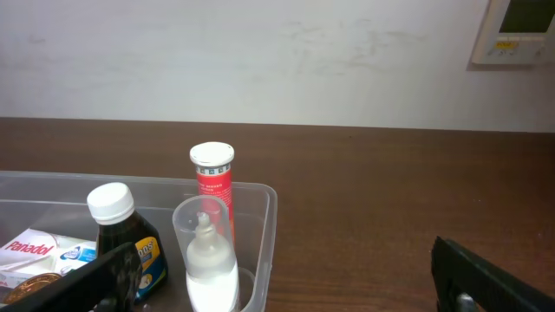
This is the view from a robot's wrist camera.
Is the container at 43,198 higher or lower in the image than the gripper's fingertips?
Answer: higher
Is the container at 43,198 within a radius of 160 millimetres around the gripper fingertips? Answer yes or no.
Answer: no
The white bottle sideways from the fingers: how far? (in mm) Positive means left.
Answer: +36
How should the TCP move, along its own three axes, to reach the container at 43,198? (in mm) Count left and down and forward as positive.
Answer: (+244, +92, +174)
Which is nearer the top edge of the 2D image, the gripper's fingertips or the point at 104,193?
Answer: the point at 104,193
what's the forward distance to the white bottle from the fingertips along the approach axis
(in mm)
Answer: 46
